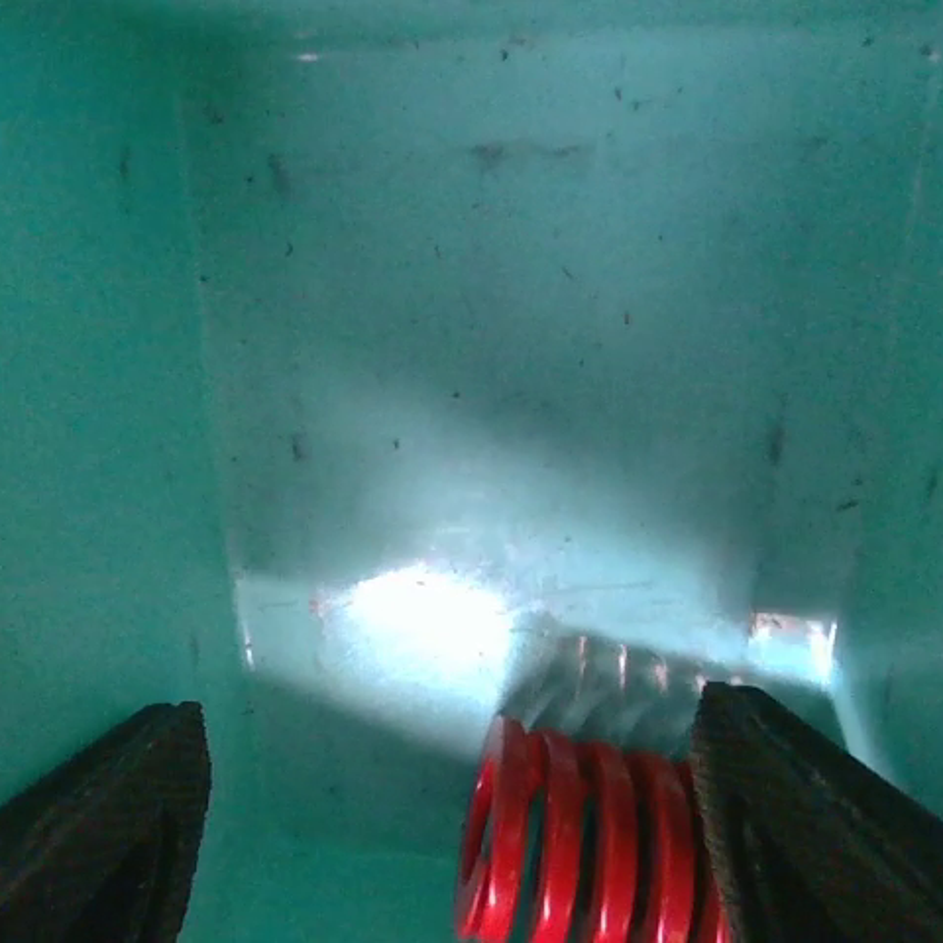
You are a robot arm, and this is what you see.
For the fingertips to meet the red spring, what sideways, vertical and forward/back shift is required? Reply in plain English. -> About 2.7 cm to the right, 1.9 cm down and 0.7 cm back.
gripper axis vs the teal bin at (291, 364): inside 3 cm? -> no
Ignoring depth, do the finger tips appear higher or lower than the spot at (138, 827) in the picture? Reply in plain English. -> In the picture, the finger tips appear higher than the spot at (138, 827).
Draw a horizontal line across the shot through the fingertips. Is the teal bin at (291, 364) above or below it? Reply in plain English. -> The teal bin at (291, 364) appears above the fingertips in the shot.
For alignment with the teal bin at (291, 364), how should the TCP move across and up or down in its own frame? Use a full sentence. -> It's 2.0 cm to the left and 3.8 cm up in the gripper's frame.
